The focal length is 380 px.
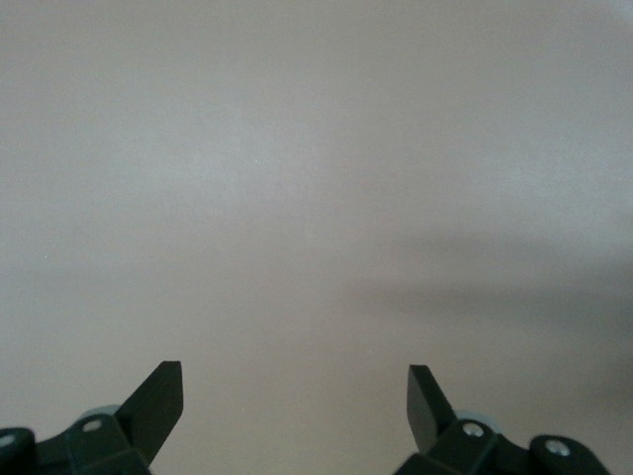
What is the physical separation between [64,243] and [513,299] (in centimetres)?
72.1

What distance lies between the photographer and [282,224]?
1.957 ft

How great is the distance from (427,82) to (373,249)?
0.855ft

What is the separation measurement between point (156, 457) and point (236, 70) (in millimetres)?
650

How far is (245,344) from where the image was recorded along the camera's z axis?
0.62 metres

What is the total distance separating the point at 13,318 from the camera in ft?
2.10

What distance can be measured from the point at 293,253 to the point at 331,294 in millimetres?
88

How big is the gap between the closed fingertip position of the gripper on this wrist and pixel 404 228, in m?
0.45

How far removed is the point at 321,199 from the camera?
589 millimetres

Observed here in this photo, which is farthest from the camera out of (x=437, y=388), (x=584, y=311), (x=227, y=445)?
(x=227, y=445)

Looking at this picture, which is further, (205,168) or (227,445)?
(227,445)

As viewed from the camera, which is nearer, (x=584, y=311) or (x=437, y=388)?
(x=437, y=388)

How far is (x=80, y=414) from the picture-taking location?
64.9 centimetres

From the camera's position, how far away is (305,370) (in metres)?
0.62

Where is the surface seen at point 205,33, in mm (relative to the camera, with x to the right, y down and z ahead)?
(-173, -315, 574)

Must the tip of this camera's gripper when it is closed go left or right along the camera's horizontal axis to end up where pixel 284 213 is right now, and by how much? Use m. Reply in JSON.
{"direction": "left", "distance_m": 0.044}

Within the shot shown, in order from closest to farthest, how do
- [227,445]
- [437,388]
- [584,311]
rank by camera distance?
1. [437,388]
2. [584,311]
3. [227,445]

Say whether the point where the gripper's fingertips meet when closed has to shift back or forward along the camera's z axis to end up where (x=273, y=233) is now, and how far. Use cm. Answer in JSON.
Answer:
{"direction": "forward", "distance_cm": 43.5}

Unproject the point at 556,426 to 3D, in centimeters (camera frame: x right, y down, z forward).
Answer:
(37.5, 29.2, 60.2)

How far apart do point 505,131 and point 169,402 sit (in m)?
0.58

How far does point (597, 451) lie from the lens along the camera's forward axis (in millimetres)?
599

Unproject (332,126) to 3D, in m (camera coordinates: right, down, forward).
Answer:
(0.020, -0.174, 0.577)

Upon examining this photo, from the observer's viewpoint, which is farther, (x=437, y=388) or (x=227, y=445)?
(x=227, y=445)

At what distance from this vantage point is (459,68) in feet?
1.83

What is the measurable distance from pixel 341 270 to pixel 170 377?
46.9 centimetres

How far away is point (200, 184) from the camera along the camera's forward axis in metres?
0.60

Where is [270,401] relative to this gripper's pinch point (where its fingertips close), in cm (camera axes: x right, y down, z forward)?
(-7.0, 19.9, 46.2)
